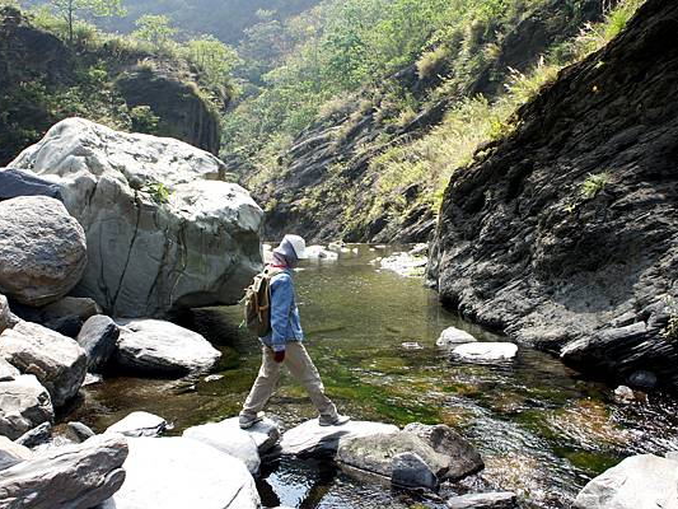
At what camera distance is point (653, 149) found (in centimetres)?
998

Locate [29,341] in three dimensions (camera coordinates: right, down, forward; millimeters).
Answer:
(-4108, 1158, 8088)

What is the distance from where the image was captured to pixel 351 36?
69508 mm

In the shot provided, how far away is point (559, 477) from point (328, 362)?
509 cm

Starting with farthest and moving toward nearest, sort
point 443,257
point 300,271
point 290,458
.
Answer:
point 300,271, point 443,257, point 290,458

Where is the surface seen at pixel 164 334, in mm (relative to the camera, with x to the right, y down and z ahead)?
(-3075, 1402, 10750)

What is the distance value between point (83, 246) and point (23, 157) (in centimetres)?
435

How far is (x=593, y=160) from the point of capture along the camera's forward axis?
11095 mm

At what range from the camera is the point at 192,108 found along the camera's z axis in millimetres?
52216

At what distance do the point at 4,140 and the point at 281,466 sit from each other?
35945 mm

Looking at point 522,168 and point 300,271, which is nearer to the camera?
point 522,168

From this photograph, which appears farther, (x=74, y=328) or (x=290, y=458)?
(x=74, y=328)

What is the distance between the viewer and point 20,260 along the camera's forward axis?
9677 mm

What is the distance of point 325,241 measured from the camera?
44.3 m

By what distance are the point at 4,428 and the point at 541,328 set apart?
27.2 ft

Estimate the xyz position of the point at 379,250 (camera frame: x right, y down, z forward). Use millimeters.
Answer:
(2182, -239, 32731)

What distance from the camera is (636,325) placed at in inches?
341

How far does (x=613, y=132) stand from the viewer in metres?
10.9

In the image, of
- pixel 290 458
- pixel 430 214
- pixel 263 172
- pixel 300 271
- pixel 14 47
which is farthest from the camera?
pixel 263 172

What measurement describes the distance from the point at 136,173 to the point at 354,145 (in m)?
38.9

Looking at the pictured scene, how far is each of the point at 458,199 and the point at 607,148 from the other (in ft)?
15.6

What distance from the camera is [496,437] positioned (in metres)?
6.79

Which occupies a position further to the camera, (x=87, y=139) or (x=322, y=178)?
(x=322, y=178)
